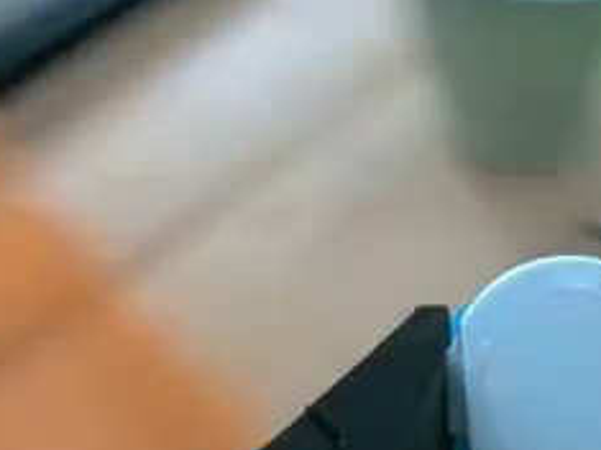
Relative to the camera, the point at (185, 274) sits at a depth of 29.6 cm.
Relative to the camera, the small blue paint bottle @ (576, 387) sits at a depth of 8.3 cm.
The point at (589, 377) appears at a camera distance of 8.3 cm.
Measured from the camera, the point at (218, 124) is 32.2 cm away.
The picture puts the point at (139, 241) at a depth of 30.6 cm.
The z-distance from the camera to the point at (430, 377) is 8.5 cm.
The depth of the point at (180, 254) is 29.9 cm.
The point at (139, 241) and the small blue paint bottle @ (576, 387) sit about 23.8 cm from each other.
